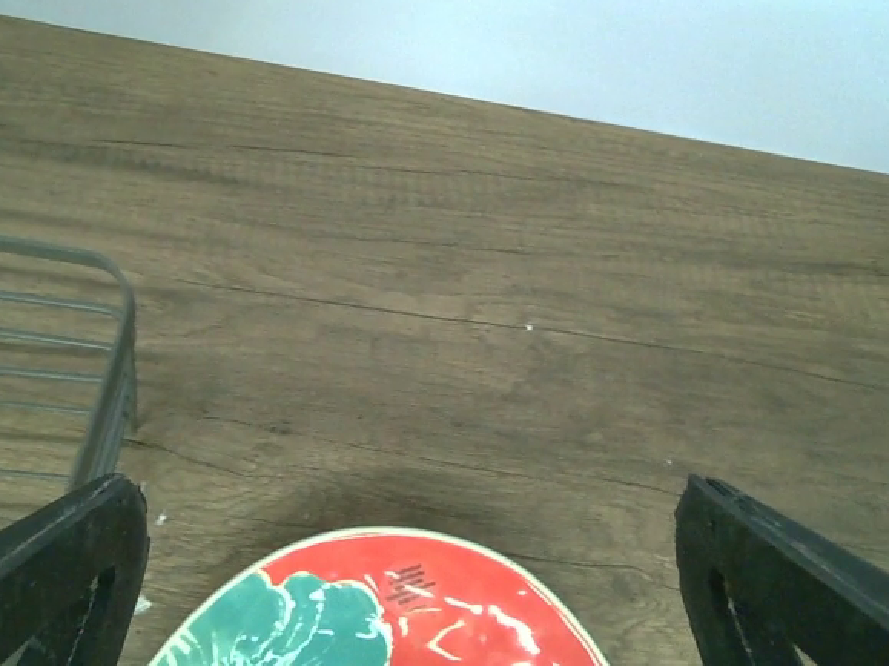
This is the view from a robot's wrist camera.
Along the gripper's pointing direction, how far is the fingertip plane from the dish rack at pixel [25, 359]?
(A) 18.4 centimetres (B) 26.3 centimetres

A

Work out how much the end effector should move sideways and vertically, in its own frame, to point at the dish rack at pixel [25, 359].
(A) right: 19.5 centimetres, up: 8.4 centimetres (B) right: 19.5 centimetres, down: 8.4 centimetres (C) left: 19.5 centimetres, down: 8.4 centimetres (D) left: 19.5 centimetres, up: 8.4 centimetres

C

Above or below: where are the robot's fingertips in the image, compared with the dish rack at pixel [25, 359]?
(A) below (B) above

A

